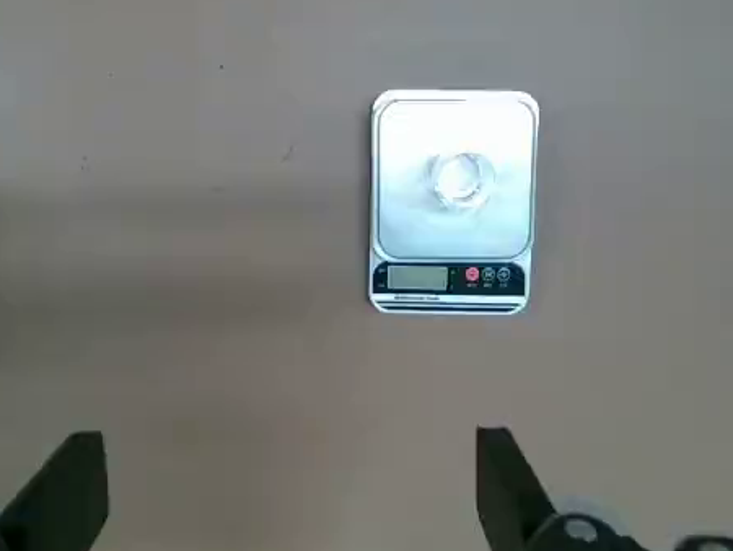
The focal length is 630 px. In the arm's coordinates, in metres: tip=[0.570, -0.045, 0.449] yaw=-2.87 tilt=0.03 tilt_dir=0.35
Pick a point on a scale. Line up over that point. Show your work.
Scale: at (453, 152)
Going straight down, the gripper lands at: (339, 214)
Offset right in the picture ≈ 0.100 m
Offset up in the picture ≈ 0.058 m
Picture right, in the arm's axes = (cos(yaw), sin(yaw)) = (cos(-2.87), sin(-2.87)) = (-0.963, -0.268)
Picture up, in the arm's axes = (-sin(yaw), cos(yaw)) = (0.268, -0.963)
Move = offset right × picture right + offset up × picture up = 0.100 × (-0.963, -0.268) + 0.058 × (0.268, -0.963) = (-0.081, -0.083) m
Target = tip + move = (0.570, -0.045) + (-0.081, -0.083) = (0.489, -0.128) m
Distance to move = √((-0.081)² + (-0.083)²) = 0.116 m
Lined up before the move (within 0.02 m)? 0.116 ≥ 0.02, so no
